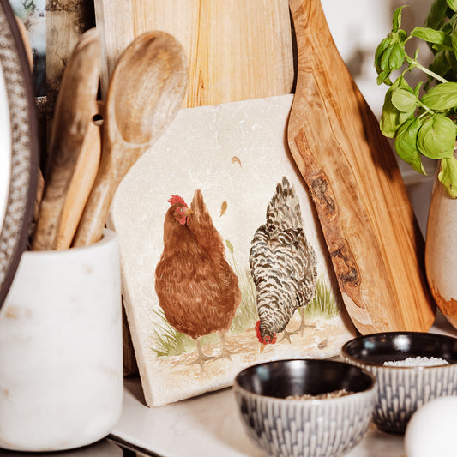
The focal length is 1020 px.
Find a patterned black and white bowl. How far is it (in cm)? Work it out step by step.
Position in the image: (302, 414)
Endpoints: (238, 404), (372, 409)
Span in the image = √((372 - 238)² + (409 - 404)²) = 134 px
Physical span ≈ 9.5 cm
Depth = focal length · physical span / span in the image = 1020 · 9.5 / 134 = 72.3 cm
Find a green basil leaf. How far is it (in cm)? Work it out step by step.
Position in the image: (410, 144)
Endpoints: (406, 121), (416, 171)
Span in the image = √((416 - 406)² + (171 - 121)²) = 51 px
Physical span ≈ 4.7 cm
Depth = focal length · physical span / span in the image = 1020 · 4.7 / 51 = 94.0 cm
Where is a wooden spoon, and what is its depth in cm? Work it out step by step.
Position in the image: (68, 133)
Endpoints: (40, 249), (93, 28)
Span in the image = √((93 - 40)² + (249 - 28)²) = 227 px
Physical span ≈ 16.9 cm
Depth = focal length · physical span / span in the image = 1020 · 16.9 / 227 = 75.9 cm
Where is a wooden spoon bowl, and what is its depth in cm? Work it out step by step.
Position in the image: (135, 118)
Endpoints: (81, 245), (169, 34)
Span in the image = √((169 - 81)² + (245 - 34)²) = 229 px
Physical span ≈ 16.9 cm
Depth = focal length · physical span / span in the image = 1020 · 16.9 / 229 = 75.3 cm
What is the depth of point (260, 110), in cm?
93.8
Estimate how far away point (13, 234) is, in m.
0.71
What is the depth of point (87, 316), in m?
0.75
